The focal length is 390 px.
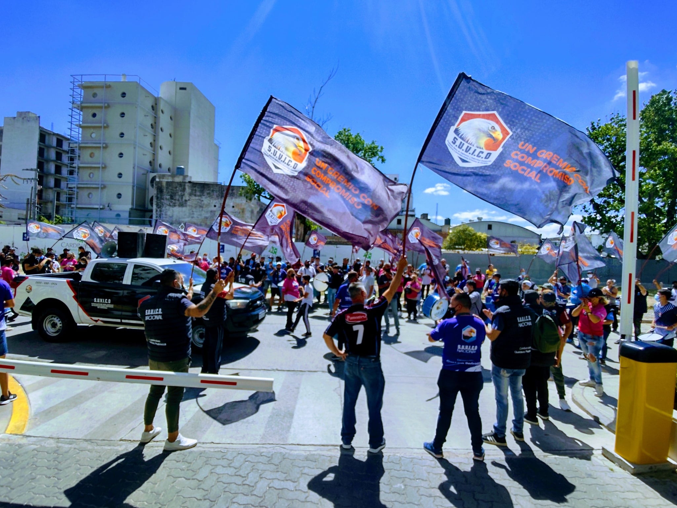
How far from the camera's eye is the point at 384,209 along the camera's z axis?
15.4 ft

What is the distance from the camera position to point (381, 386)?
13.7ft

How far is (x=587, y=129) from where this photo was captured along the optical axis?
3188 centimetres

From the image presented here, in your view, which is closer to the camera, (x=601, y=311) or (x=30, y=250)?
(x=601, y=311)

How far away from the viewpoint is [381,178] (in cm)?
497

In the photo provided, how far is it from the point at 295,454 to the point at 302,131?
146 inches

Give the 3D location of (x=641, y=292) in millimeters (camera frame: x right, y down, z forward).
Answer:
(7803, 985, 10145)

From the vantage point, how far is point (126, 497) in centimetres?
338

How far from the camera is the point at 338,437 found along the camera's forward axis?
4582 millimetres

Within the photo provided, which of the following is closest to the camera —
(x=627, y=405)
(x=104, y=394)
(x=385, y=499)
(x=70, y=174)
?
(x=385, y=499)

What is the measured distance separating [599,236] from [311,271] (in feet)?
74.9

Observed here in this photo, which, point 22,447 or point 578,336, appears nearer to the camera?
point 22,447

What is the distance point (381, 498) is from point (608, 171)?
3700 millimetres

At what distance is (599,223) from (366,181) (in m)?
33.1

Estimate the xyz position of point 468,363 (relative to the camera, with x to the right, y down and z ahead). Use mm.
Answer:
(1341, 1127, 4054)

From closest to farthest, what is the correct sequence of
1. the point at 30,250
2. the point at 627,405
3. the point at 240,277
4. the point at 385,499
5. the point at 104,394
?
the point at 385,499
the point at 627,405
the point at 104,394
the point at 240,277
the point at 30,250

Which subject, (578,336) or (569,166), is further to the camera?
(578,336)

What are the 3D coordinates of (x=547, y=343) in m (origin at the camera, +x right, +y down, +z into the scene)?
(2.66, 1.13, 5.01)

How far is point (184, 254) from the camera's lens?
84.0ft

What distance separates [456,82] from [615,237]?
53.6 feet

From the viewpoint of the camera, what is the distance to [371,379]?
13.5 ft

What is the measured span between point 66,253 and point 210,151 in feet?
152

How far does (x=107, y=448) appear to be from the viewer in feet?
13.8
